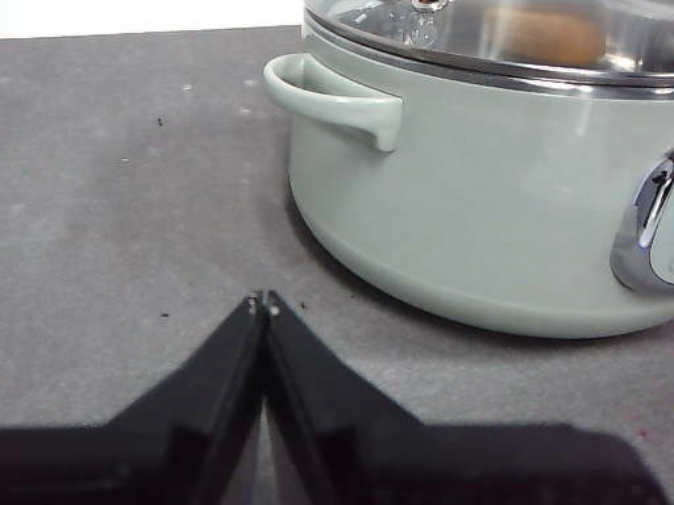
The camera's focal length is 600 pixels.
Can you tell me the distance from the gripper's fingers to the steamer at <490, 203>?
~14.2 cm

